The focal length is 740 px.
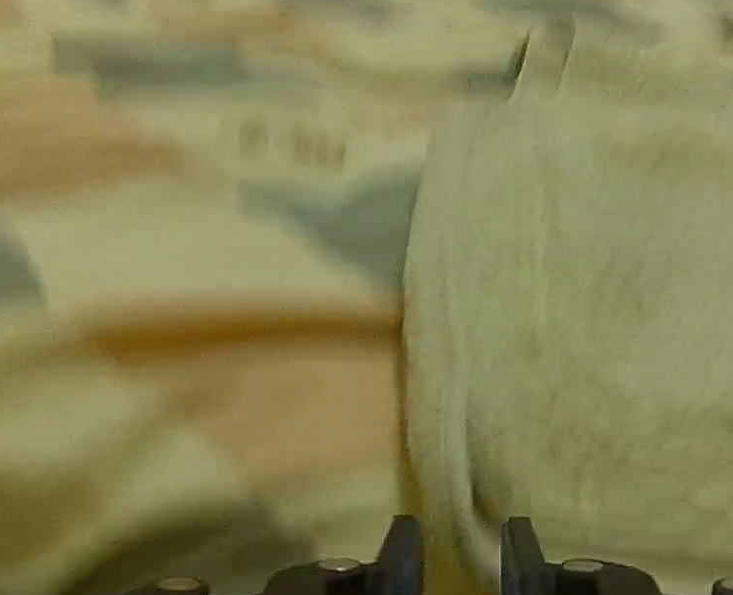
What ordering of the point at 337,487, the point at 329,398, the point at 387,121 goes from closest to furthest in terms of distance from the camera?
the point at 337,487
the point at 329,398
the point at 387,121

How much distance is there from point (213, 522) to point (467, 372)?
0.090 meters

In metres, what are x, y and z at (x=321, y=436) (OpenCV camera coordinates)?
(-0.014, 0.043, 0.225)

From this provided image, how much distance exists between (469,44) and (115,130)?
34.2cm

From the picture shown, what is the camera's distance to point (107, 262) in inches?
11.23

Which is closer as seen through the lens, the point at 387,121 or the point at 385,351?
the point at 385,351

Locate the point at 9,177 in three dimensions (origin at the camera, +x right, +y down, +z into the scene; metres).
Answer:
(-0.196, -0.068, 0.365)

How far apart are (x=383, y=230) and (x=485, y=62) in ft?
0.994

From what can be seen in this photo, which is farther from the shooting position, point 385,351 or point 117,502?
point 385,351

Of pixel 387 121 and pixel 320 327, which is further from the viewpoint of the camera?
pixel 387 121

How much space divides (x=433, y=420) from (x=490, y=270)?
76mm

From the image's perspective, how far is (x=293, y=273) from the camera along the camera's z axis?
0.974ft

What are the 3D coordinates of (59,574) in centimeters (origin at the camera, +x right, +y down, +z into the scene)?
(-9.9, 8.4, 20.5)

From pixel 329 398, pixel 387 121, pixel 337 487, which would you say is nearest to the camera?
pixel 337 487

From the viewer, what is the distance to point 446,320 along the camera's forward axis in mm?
244

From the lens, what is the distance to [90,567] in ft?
0.671

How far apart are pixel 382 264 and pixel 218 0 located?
443mm

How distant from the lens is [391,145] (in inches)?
16.35

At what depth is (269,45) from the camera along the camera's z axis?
54.9 cm

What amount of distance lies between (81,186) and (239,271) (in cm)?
12.6

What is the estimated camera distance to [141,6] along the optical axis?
1.975 feet

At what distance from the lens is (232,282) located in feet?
0.917

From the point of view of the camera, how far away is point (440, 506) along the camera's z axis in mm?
191
